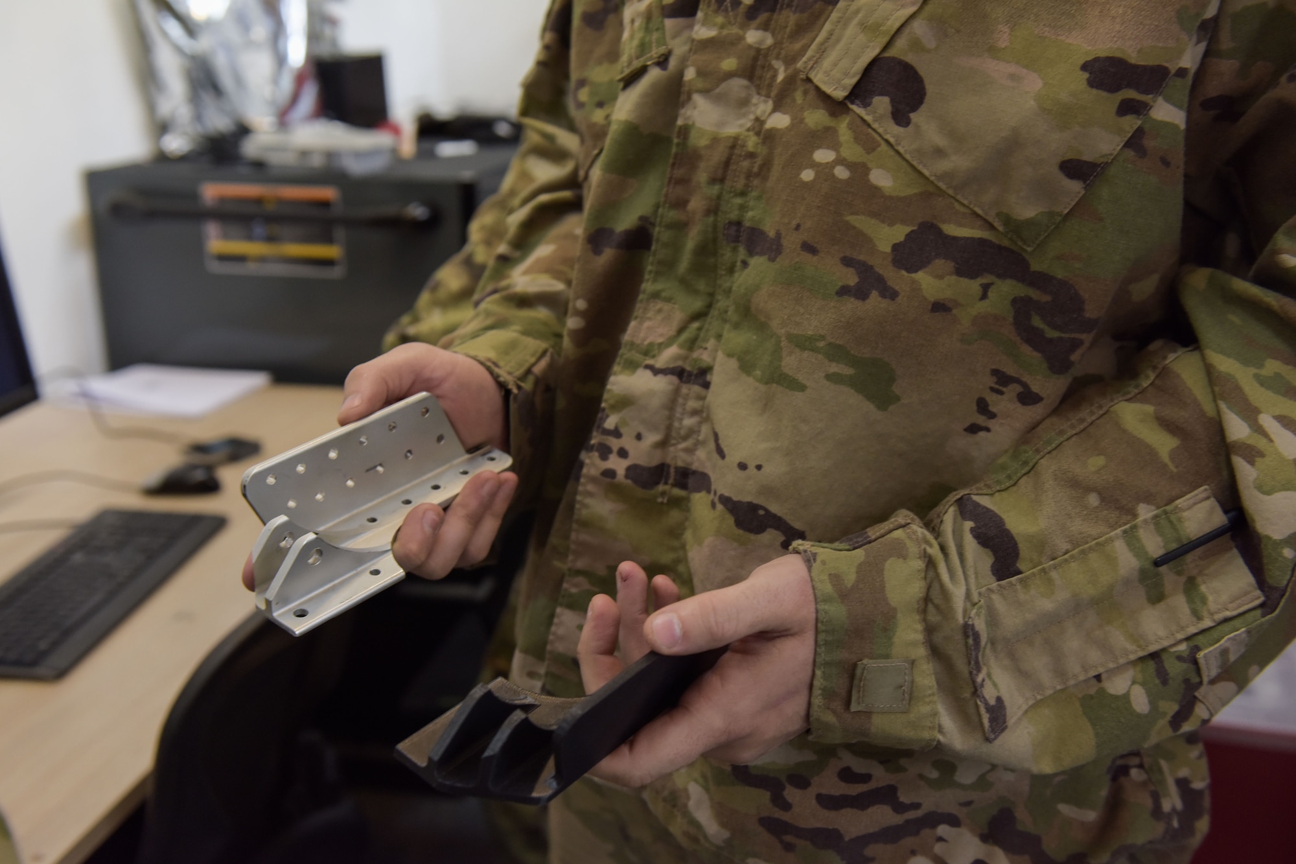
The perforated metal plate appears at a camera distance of 25 in.
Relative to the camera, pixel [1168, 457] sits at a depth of 23 in.
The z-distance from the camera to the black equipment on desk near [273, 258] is 52 in.
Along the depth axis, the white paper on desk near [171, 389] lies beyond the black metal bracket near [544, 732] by 32 in.
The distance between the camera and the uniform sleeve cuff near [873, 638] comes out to 23 in.
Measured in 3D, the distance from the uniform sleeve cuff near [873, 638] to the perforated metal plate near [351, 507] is 12 in.
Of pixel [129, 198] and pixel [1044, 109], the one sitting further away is pixel [129, 198].
